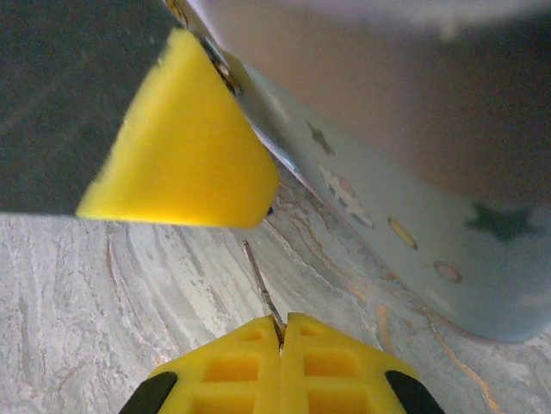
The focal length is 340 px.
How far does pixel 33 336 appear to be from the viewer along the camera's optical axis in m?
0.165

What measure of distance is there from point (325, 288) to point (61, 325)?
0.428 feet

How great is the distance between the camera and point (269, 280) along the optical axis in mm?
134

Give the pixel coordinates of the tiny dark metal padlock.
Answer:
[225, 76]

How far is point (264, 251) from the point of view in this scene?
0.458ft

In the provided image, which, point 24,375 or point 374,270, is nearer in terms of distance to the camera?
point 374,270

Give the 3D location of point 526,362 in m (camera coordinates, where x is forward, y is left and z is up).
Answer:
(0.099, -0.074, -0.046)

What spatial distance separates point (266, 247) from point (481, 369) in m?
0.084

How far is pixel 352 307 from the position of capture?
12.0 cm

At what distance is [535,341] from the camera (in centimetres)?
10.0

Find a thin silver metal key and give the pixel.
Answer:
[258,278]

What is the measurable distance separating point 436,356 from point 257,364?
67mm

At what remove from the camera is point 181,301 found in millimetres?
145

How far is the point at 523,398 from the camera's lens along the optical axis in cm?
9.6

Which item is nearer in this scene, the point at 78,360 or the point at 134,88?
the point at 134,88

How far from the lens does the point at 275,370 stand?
6.5 cm

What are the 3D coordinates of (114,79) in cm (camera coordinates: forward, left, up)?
(5.0, 2.5, 1.9)

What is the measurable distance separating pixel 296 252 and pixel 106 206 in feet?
0.308

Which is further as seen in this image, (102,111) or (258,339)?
(258,339)

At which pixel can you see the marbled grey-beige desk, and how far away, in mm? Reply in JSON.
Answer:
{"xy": [95, 301], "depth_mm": 160}
